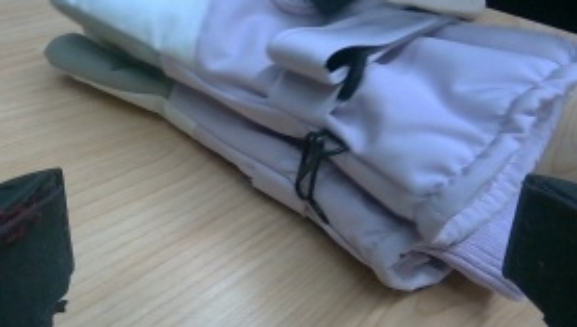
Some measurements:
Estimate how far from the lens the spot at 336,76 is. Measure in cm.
14.6 centimeters
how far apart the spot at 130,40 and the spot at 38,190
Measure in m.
0.143 meters
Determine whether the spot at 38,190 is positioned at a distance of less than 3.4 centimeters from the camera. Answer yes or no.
no
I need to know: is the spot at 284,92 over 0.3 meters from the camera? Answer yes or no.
no
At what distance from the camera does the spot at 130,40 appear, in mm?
199 millimeters
